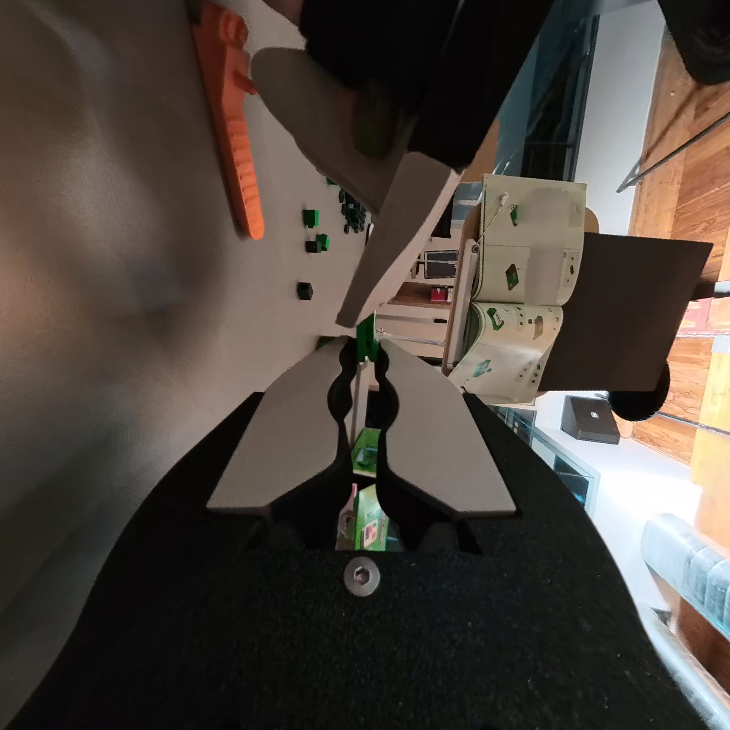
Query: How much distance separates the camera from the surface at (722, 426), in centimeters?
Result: 237.3 centimeters.
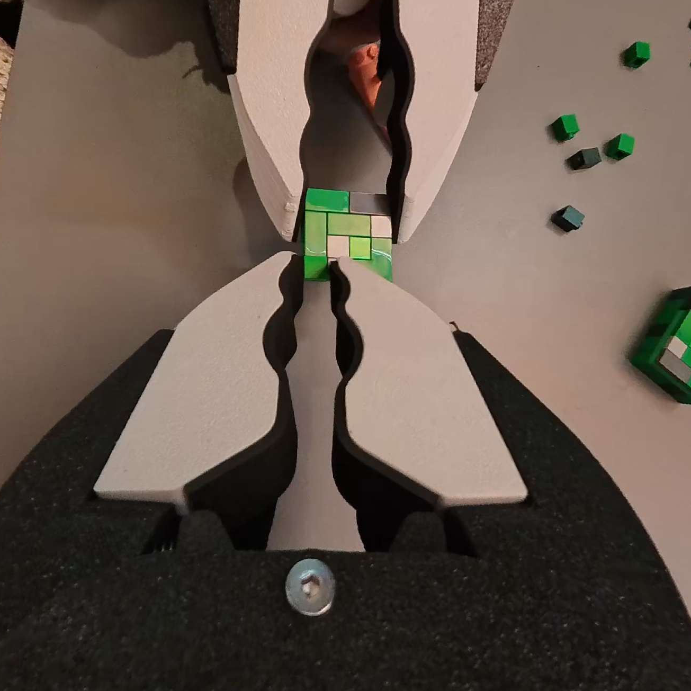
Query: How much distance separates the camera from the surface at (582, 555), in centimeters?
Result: 6.3 centimeters.
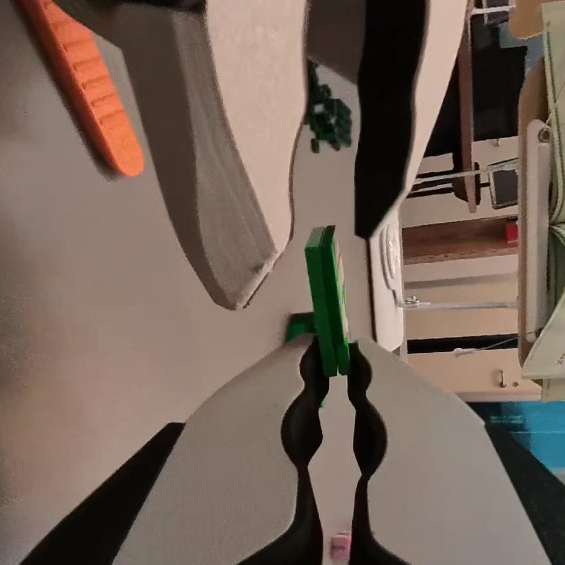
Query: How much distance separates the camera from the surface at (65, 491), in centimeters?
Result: 12.9 centimeters.
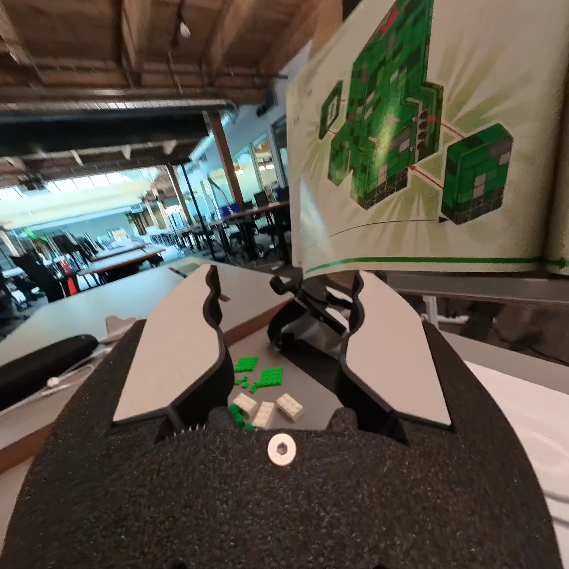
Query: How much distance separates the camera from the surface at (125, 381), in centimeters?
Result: 6.6 centimeters.
